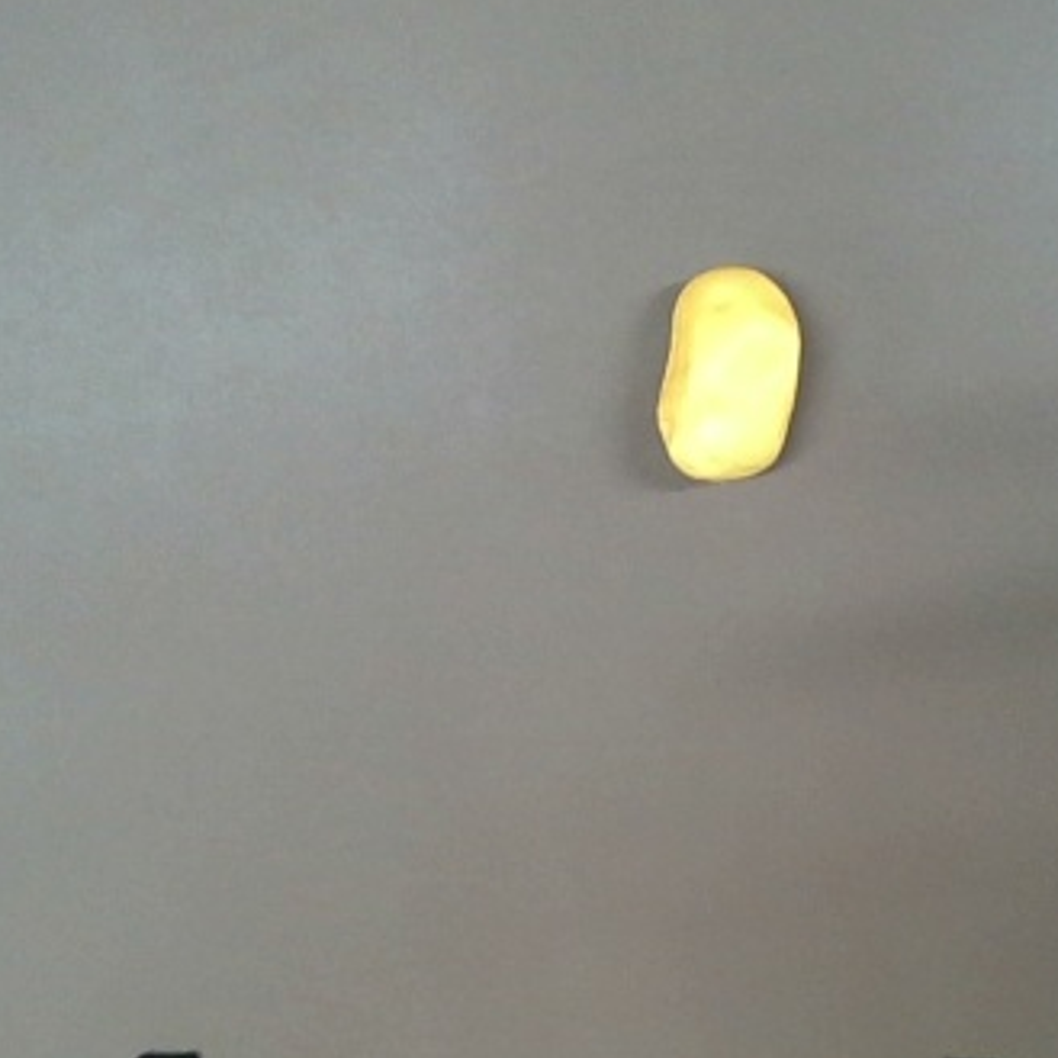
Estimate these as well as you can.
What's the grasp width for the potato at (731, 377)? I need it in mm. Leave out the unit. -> 59
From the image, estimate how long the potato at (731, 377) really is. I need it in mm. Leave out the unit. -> 93
